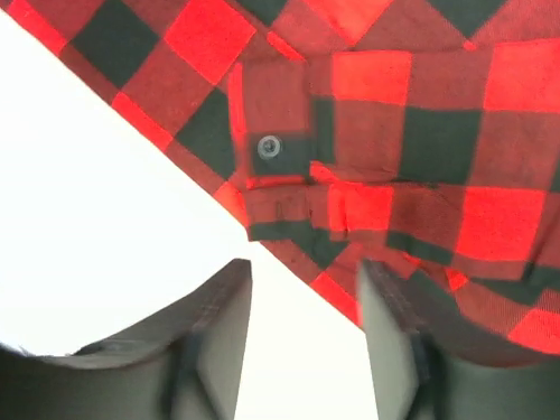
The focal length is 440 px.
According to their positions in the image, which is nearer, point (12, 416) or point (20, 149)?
point (12, 416)

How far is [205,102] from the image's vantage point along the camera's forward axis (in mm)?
249

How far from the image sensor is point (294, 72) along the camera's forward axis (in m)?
0.229

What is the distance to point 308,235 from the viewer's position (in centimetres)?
25.3

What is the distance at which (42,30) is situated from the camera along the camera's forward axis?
0.261 m

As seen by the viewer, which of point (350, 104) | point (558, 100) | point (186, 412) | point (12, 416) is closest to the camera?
point (12, 416)

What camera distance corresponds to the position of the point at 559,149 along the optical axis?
0.634 ft

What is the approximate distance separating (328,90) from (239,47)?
0.176 feet

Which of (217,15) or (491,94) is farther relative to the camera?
(217,15)

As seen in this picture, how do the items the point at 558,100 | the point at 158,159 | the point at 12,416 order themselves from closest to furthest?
the point at 12,416 → the point at 558,100 → the point at 158,159

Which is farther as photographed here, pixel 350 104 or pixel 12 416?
pixel 350 104

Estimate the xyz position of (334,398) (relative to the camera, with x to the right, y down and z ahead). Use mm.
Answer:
(36, 126, 293)

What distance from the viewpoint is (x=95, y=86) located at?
0.851ft

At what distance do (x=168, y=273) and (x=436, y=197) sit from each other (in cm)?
17.9

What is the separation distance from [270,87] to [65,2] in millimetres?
129

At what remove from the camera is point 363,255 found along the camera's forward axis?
25.1 cm

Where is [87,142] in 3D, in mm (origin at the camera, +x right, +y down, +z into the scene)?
(-121, -43, 285)

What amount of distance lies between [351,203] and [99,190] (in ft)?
0.545

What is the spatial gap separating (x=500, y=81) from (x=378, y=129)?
0.061 m

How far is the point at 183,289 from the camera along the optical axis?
0.300 meters

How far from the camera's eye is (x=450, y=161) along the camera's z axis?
214mm

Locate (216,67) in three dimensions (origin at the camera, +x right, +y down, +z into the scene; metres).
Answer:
(-0.034, -0.077, 0.242)

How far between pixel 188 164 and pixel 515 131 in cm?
17.4
